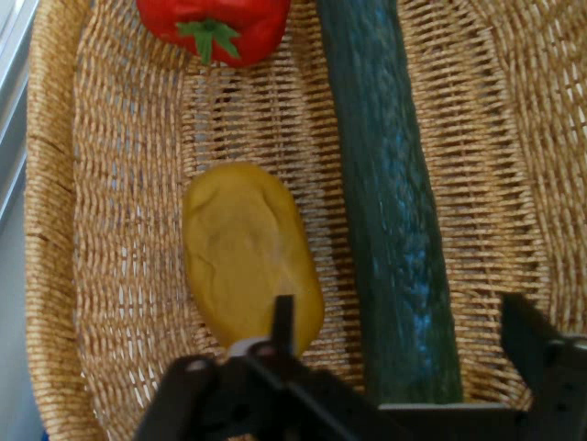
<question>how far apart the long dark green cucumber seen at (390, 203) and the point at (436, 257)
I need it in mm.</question>
<answer>That's roughly 27 millimeters.</answer>
<question>Camera-wise, the long dark green cucumber seen at (390, 203) or the point at (517, 42), which is closer?</question>
<answer>I'd say the long dark green cucumber seen at (390, 203).</answer>
<question>Depth to the point at (212, 346), please. I need it in mm.</question>
<answer>I'd say 266 millimeters.</answer>
